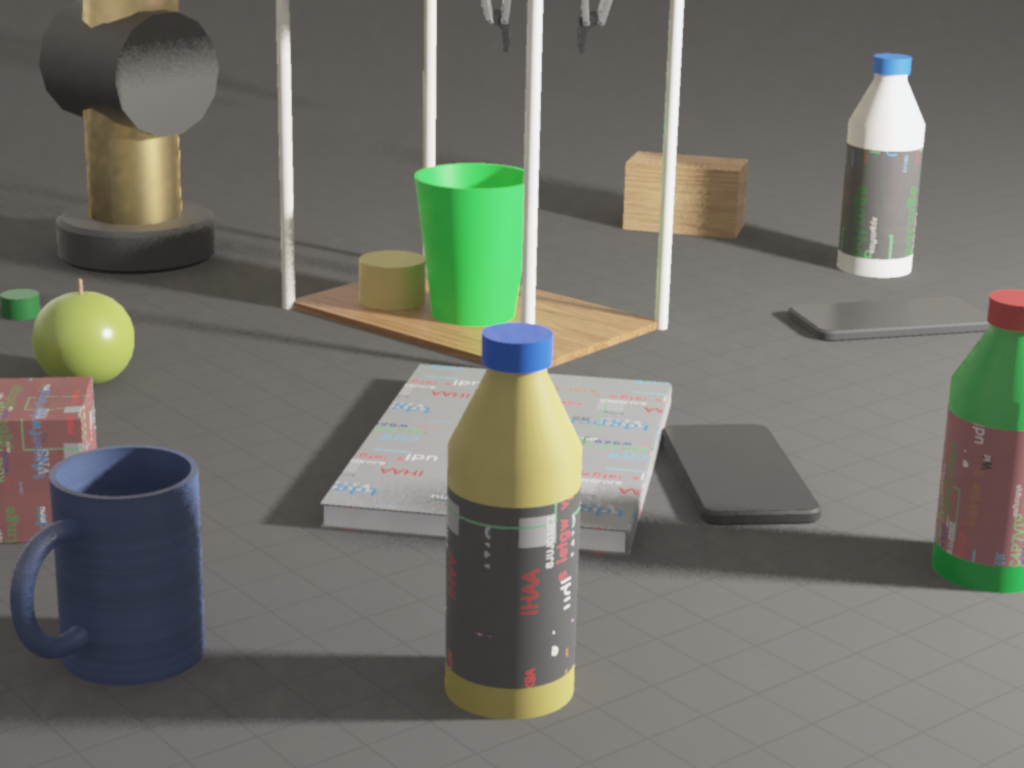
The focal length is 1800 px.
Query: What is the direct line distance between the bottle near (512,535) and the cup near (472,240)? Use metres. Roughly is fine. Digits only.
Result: 0.55
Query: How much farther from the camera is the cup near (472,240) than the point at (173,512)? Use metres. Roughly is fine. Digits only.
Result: 0.49
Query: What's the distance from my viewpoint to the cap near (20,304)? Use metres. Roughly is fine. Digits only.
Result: 1.32
